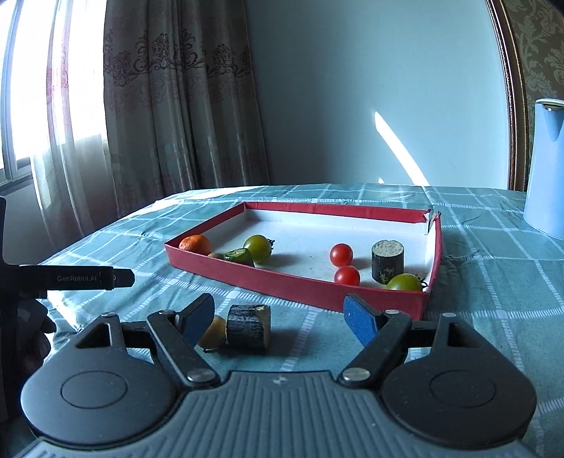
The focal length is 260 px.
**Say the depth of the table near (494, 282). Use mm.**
Roughly 207 millimetres.

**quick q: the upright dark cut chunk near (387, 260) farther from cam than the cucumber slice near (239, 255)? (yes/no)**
no

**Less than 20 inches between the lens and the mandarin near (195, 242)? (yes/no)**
yes

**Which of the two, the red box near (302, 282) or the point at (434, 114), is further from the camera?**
The point at (434, 114) sits farther back.

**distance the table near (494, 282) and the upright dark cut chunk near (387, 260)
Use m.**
Best guess: 0.130 metres.

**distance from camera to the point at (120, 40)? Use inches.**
About 27.9 inches.

